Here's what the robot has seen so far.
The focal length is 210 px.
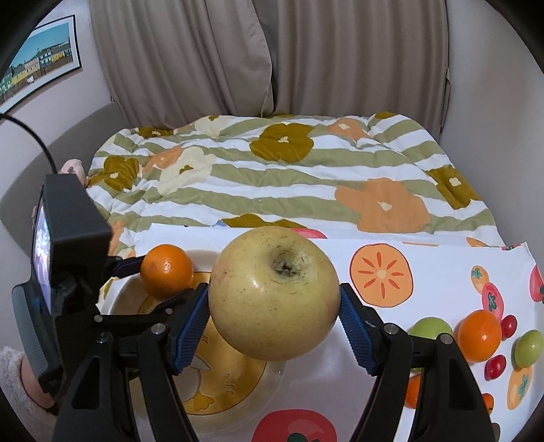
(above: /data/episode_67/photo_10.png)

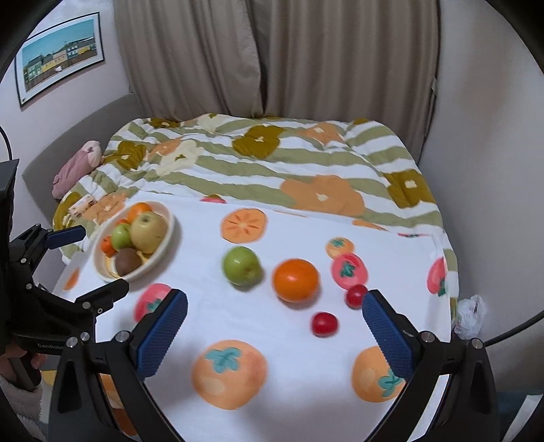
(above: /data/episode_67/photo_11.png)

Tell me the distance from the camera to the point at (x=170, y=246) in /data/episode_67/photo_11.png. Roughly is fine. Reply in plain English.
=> The photo places the point at (x=170, y=246) in /data/episode_67/photo_11.png at a depth of 0.35 metres.
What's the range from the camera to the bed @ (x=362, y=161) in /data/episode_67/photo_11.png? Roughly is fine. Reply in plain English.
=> By my estimate, the bed @ (x=362, y=161) in /data/episode_67/photo_11.png is 0.72 metres from the camera.
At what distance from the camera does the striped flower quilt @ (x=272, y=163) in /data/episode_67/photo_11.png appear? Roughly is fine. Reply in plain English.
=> Along the camera's viewing axis, the striped flower quilt @ (x=272, y=163) in /data/episode_67/photo_11.png is 0.82 metres out.
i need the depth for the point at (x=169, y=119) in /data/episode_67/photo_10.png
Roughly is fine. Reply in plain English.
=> The distance between the lens and the point at (x=169, y=119) in /data/episode_67/photo_10.png is 1.13 metres.
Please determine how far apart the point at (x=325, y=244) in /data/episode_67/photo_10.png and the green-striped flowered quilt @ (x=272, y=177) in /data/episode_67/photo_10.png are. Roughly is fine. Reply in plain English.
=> In the real scene, the point at (x=325, y=244) in /data/episode_67/photo_10.png and the green-striped flowered quilt @ (x=272, y=177) in /data/episode_67/photo_10.png are separated by 0.45 metres, point to point.
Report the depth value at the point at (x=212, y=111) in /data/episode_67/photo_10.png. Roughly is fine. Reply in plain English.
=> Seen from the camera, the point at (x=212, y=111) in /data/episode_67/photo_10.png lies at a depth of 1.03 metres.
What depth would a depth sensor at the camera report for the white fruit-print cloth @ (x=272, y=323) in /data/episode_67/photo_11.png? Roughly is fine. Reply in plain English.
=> The camera is separated from the white fruit-print cloth @ (x=272, y=323) in /data/episode_67/photo_11.png by 0.26 metres.
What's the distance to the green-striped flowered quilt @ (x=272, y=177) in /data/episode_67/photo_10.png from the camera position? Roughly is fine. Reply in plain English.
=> Relative to the camera, the green-striped flowered quilt @ (x=272, y=177) in /data/episode_67/photo_10.png sits at a depth of 0.66 metres.
